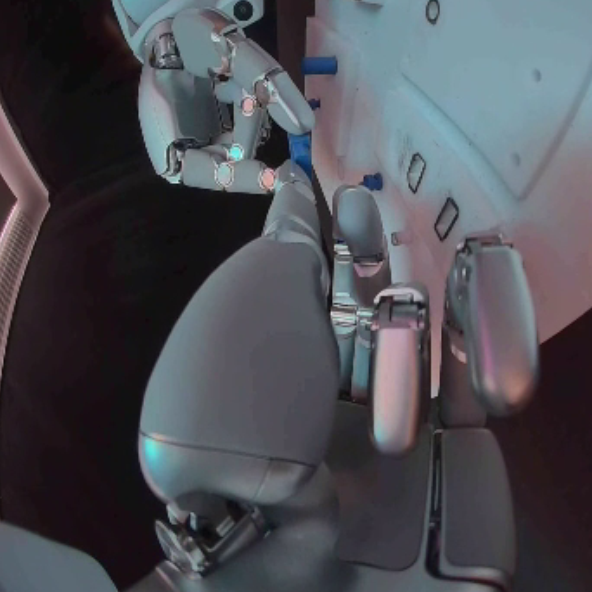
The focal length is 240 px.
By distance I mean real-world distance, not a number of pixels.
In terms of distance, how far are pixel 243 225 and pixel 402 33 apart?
70.0 centimetres

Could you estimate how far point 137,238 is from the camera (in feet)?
2.525

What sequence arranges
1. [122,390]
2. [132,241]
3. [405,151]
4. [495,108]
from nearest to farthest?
1. [495,108]
2. [405,151]
3. [122,390]
4. [132,241]

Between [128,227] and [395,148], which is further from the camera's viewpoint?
[128,227]

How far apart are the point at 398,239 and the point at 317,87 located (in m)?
0.217

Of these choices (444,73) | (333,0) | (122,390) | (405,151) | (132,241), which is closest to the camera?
(444,73)

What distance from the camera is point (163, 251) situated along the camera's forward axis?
742mm

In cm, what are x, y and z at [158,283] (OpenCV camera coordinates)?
(-45.0, -2.5, 69.9)

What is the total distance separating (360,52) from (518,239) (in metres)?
0.189

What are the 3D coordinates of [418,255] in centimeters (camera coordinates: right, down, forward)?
(9.2, -2.3, 16.3)

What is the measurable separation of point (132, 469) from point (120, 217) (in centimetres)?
77.1

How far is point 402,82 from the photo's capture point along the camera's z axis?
0.128 meters

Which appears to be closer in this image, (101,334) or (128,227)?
(101,334)

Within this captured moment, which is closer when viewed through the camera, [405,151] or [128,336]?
[405,151]

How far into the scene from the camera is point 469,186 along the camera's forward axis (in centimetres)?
9.9

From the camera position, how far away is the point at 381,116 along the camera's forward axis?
16.3cm

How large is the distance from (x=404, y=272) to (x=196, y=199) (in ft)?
2.723

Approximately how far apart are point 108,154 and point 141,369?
88.0 centimetres

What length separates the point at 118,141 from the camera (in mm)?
844

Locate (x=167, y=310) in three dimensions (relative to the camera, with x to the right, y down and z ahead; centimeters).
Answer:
(-39.4, 4.3, 66.5)

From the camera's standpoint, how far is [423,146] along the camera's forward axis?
12.5 centimetres

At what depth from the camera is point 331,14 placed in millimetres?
192

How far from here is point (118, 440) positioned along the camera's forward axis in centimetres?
53.3
